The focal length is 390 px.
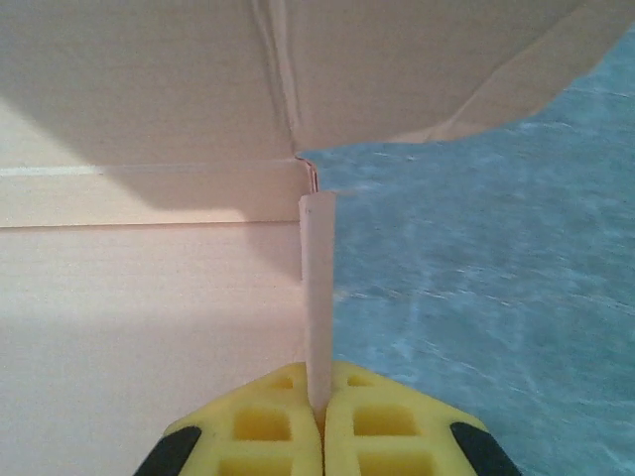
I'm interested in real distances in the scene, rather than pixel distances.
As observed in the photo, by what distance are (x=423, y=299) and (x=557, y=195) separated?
4.93 inches

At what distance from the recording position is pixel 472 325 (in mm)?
263

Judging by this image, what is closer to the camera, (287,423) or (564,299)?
(287,423)

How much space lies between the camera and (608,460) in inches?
8.09

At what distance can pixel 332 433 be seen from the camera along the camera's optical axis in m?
0.062

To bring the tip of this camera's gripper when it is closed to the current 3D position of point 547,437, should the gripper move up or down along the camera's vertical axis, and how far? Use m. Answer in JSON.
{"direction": "down", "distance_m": 0.081}

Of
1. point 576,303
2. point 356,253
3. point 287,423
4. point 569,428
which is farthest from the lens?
point 356,253

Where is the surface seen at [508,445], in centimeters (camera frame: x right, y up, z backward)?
(10.9, -12.3, -22.4)

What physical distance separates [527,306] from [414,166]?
0.150 meters

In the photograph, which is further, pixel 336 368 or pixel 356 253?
pixel 356 253

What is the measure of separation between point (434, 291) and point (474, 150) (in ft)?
0.430

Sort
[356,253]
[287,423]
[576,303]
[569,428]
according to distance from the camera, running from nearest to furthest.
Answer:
[287,423] < [569,428] < [576,303] < [356,253]

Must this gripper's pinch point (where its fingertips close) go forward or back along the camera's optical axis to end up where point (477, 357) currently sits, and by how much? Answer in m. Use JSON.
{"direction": "forward", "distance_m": 0.159}

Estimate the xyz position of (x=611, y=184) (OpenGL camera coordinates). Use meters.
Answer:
(0.206, 0.035, -0.273)

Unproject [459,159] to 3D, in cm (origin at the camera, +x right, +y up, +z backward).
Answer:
(11.8, 6.5, -33.0)

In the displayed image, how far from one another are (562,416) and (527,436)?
2.3 cm

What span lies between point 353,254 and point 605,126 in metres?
0.218

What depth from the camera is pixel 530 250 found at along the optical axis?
0.272 metres

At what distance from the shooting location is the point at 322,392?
7.3 cm

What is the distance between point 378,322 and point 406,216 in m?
0.092

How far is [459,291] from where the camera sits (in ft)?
0.910

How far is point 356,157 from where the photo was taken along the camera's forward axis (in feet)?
1.226

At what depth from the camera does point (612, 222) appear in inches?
10.27

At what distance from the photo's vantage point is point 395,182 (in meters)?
0.343

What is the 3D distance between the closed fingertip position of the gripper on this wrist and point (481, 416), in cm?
18.9

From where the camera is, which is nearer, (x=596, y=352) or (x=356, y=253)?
(x=596, y=352)

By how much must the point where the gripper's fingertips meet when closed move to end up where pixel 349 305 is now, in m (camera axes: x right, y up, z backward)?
(0.022, -0.020, -0.209)
